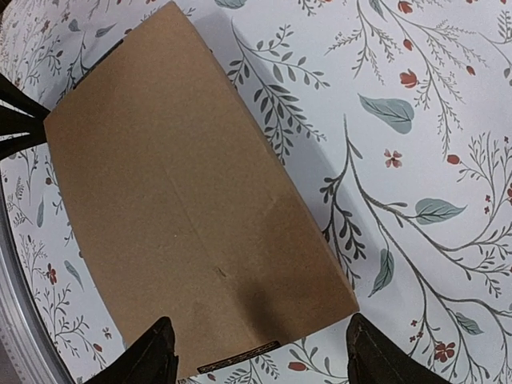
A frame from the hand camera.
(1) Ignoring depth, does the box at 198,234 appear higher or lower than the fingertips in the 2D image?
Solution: higher
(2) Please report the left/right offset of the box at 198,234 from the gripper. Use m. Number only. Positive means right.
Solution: -0.028
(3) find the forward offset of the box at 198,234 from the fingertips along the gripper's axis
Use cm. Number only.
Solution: 4.1
